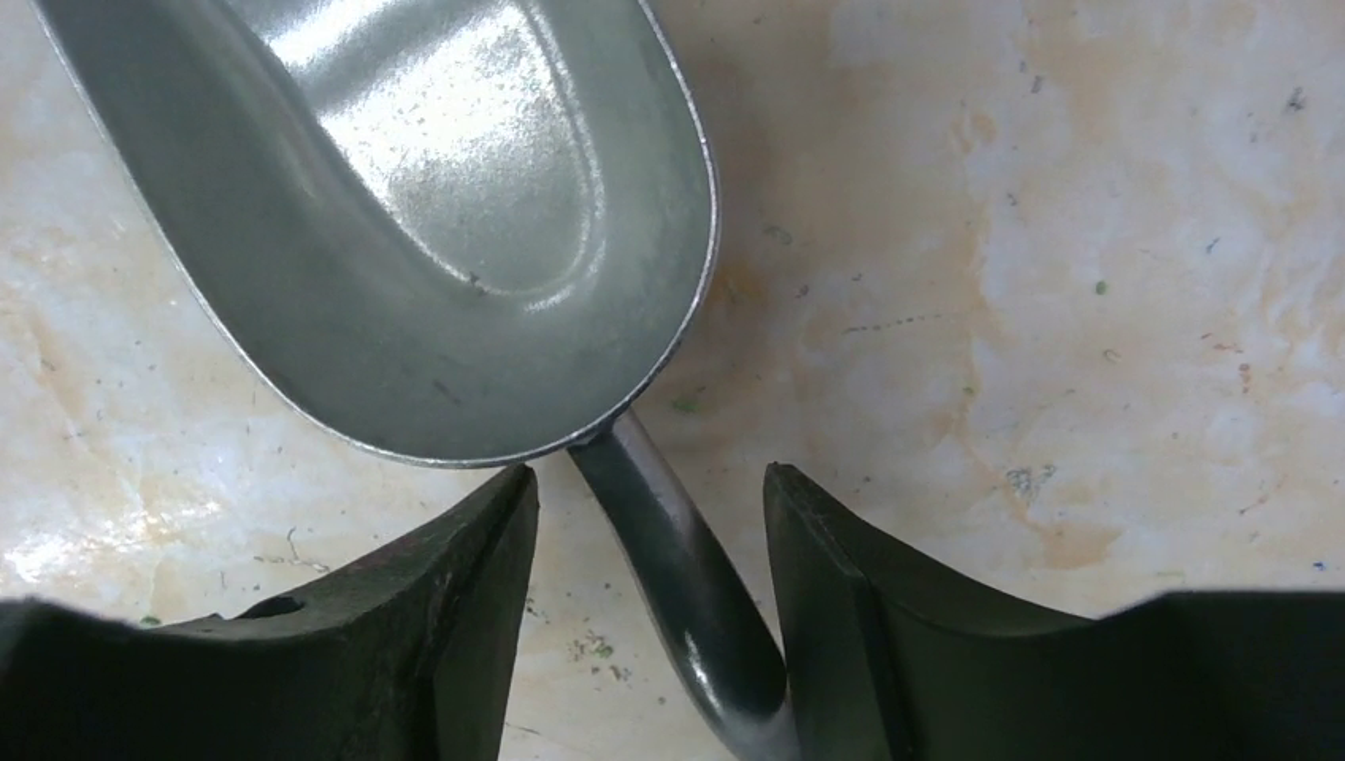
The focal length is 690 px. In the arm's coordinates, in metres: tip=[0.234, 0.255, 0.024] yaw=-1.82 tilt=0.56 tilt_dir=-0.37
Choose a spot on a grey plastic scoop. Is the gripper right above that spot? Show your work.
Grey plastic scoop: pixel (422, 170)
Going straight down, the gripper lands at: (654, 479)
Error right in the picture ≈ -0.045 m
Error up in the picture ≈ 0.064 m
Picture right, in the arm's axes = (cos(yaw), sin(yaw)) = (cos(-1.82), sin(-1.82)) = (-0.247, -0.969)
Picture up, in the arm's axes = (-sin(yaw), cos(yaw)) = (0.969, -0.247)
Move = error right × picture right + error up × picture up = -0.045 × (-0.247, -0.969) + 0.064 × (0.969, -0.247) = (0.073, 0.028) m
Goal = tip + move = (0.234, 0.255) + (0.073, 0.028) = (0.307, 0.283) m
Length of the move = √(0.073² + 0.028²) = 0.078 m
Lined up (within 0.02 m)? 0.078 ≥ 0.02, so no
